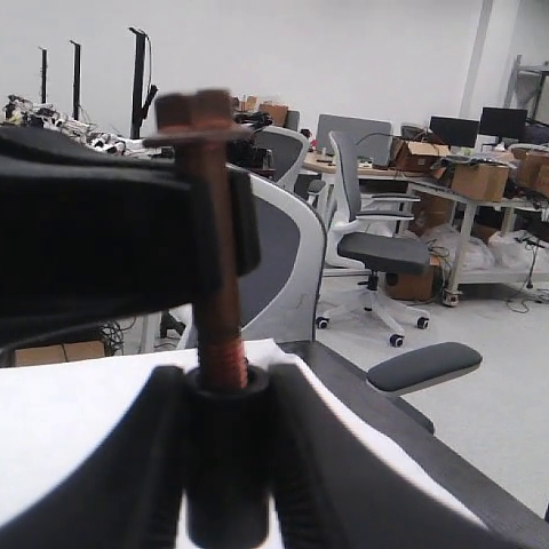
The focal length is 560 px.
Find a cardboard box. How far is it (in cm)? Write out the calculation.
Pixel: (480, 182)
Endpoints: (477, 200), (482, 163)
Apparent span = √((482 - 477)² + (200 - 163)²) = 37 px
True span ≈ 21.2 cm
Depth = focal length × true span / apparent span = 560 × 21.2 / 37 = 320.9 cm
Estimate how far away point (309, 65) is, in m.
5.47
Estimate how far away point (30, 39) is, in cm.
439.6
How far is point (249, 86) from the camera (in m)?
5.33
